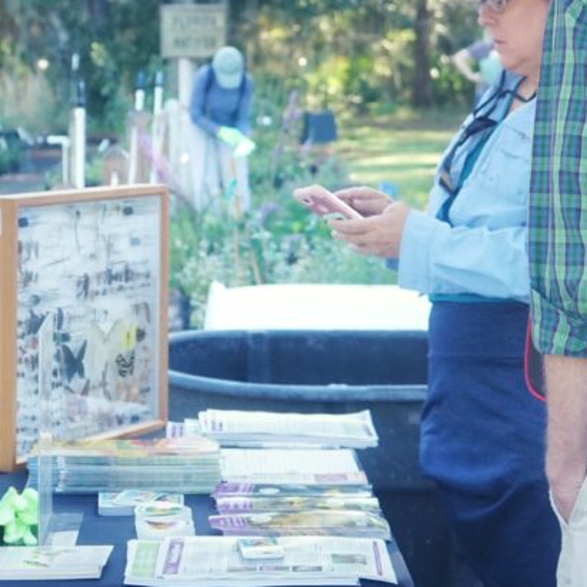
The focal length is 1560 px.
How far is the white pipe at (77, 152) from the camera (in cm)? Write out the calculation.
Edges: (77, 105), (77, 189)
True size ≈ 26.7 cm
Size in pixels = 189 - 105 = 84 px
Depth = focal length * true size / size in pixels = 1560 * 26.7 / 84 = 495.9 cm
